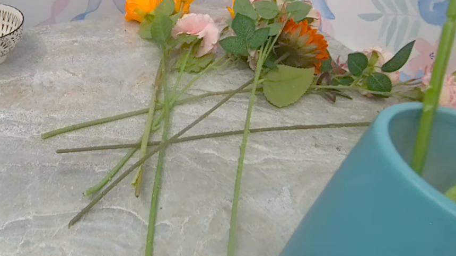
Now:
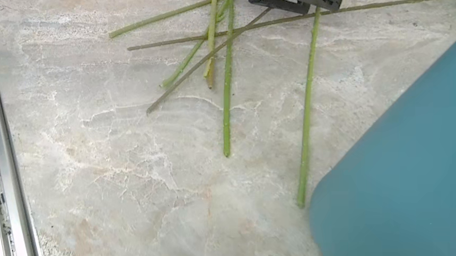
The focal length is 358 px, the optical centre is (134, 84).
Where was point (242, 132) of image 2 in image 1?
[166, 251]
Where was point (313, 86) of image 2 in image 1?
[242, 205]
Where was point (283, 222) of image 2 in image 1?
out of view
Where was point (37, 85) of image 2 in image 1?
out of view
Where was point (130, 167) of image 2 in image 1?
out of view
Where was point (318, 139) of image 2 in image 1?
out of view
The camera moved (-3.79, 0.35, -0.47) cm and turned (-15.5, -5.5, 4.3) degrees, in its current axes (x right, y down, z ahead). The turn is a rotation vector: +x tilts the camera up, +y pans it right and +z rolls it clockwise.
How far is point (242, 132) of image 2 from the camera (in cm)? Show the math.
In image 1: (166, 251)
Lens distortion: small, but non-square pixels can throw off triangulation
Depth ~ 35.5 cm
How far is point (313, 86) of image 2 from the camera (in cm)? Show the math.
In image 1: (242, 205)
Lens distortion: small, but non-square pixels can throw off triangulation
Depth ~ 38.2 cm
